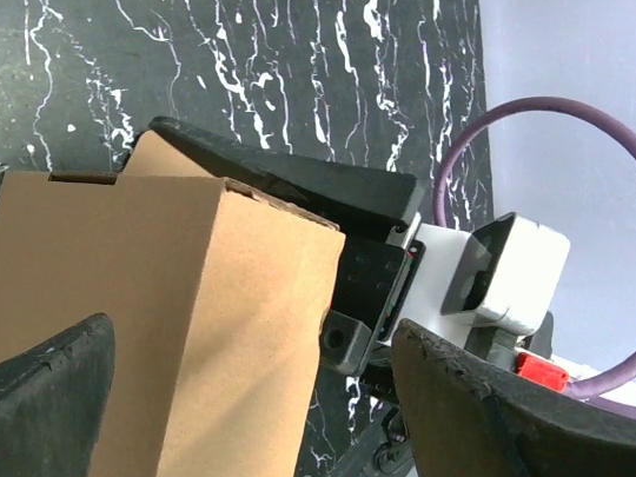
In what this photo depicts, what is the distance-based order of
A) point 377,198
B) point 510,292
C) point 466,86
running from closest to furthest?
1. point 510,292
2. point 377,198
3. point 466,86

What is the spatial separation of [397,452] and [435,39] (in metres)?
0.488

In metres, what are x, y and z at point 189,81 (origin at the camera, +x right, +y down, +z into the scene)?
(-0.088, -0.107, 0.343)

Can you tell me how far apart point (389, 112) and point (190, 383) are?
44.2cm

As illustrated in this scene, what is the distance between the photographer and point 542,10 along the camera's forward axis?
65.9cm

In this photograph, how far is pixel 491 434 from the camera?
0.086 meters

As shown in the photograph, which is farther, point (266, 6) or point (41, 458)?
point (266, 6)

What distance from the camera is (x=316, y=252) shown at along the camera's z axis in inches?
7.55

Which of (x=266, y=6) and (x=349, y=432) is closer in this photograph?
(x=266, y=6)

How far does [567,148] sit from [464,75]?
0.577 ft

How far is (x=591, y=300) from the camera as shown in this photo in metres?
0.794

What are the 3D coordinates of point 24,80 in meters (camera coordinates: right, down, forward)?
(-0.158, -0.085, 0.259)

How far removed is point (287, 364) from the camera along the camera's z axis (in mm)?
183

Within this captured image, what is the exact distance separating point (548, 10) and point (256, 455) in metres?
0.668

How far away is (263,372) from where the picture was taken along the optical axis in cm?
17.1

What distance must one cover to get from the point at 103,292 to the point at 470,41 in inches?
24.13

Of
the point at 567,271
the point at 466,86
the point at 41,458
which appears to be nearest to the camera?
the point at 41,458

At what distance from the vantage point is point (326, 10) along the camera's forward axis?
17.51 inches

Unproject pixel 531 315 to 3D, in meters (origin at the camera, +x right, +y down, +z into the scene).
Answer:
(0.079, 0.029, 0.198)

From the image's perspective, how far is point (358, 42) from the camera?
48.4 centimetres

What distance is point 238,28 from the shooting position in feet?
1.219

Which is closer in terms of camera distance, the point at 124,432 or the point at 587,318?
the point at 124,432

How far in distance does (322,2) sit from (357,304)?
12.36 inches
